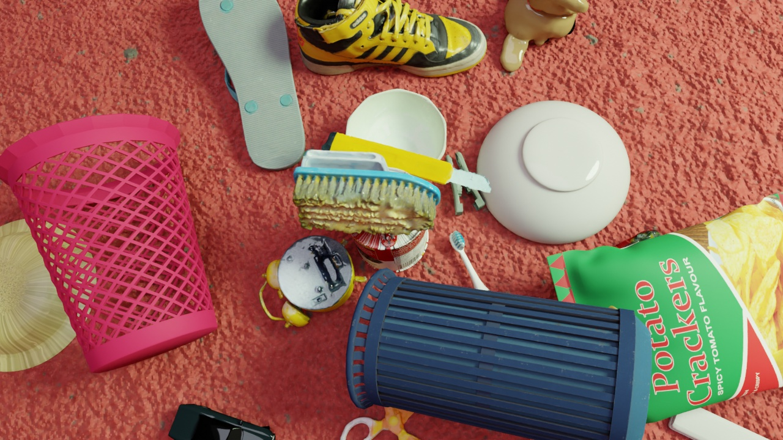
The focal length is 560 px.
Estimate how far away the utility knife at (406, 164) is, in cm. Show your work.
Edges: (327, 140), (490, 188)
Real span across the view ≈ 18.6 cm
Apparent span = √((490 − 327)² + (188 − 140)²) = 170 px
Distance = focal length × real span ÷ apparent span = 560 × 18.6 ÷ 170 = 61.3 cm
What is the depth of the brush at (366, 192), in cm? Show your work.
Edges: (294, 190), (440, 197)
Real span across the view ≈ 13.8 cm
Apparent span = √((440 − 294)² + (197 − 190)²) = 146 px
Distance = focal length × real span ÷ apparent span = 560 × 13.8 ÷ 146 = 52.9 cm
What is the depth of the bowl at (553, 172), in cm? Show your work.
Edges: (476, 171), (630, 171)
Real span across the view ≈ 17.6 cm
Apparent span = 630 − 476 = 154 px
Distance = focal length × real span ÷ apparent span = 560 × 17.6 ÷ 154 = 64.0 cm
